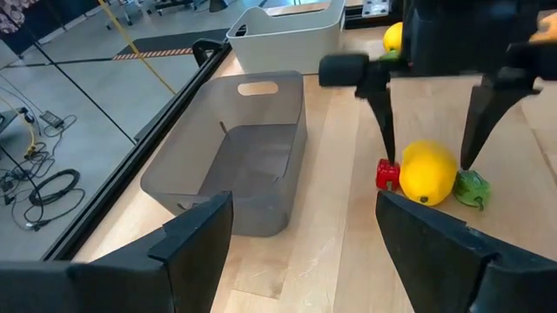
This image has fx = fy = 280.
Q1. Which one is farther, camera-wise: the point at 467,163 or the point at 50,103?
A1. point at 50,103

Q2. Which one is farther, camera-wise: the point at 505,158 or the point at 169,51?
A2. point at 169,51

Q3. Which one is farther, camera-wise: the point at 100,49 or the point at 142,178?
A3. point at 100,49

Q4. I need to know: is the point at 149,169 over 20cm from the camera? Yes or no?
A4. yes

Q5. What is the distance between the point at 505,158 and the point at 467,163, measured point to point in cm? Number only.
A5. 9

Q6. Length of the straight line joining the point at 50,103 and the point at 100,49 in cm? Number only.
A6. 123

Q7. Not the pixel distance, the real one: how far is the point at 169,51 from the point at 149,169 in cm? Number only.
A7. 315

